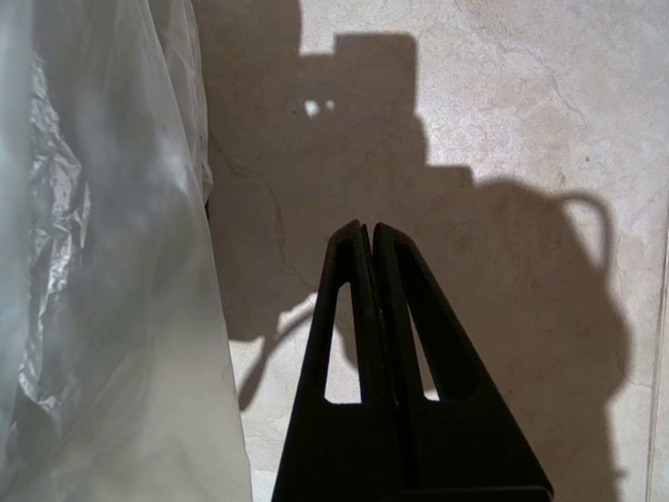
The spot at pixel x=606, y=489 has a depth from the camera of 34.8 centimeters.
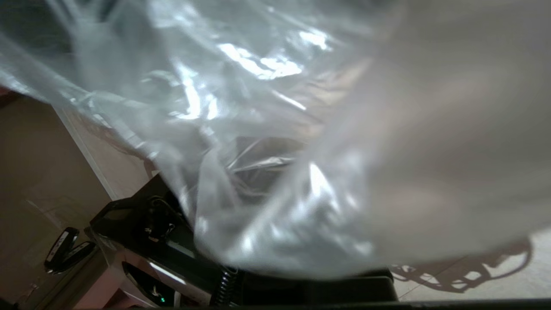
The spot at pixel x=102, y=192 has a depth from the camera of 98.4 centimeters.
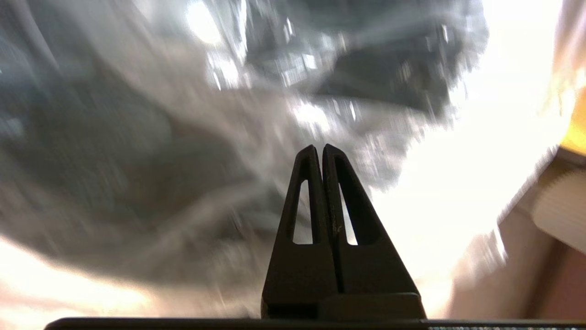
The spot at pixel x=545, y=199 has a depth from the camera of 58.3 centimeters.
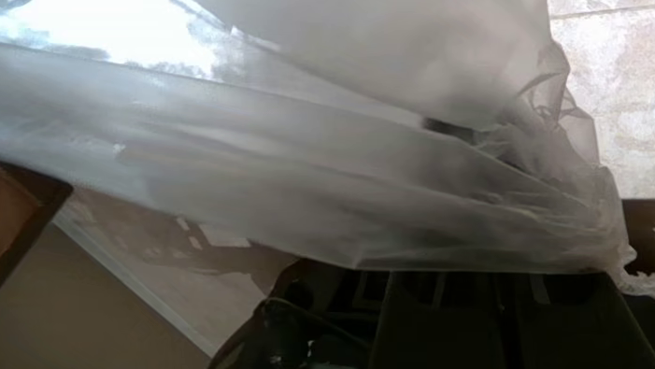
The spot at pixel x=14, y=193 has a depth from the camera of 83.1 centimeters.
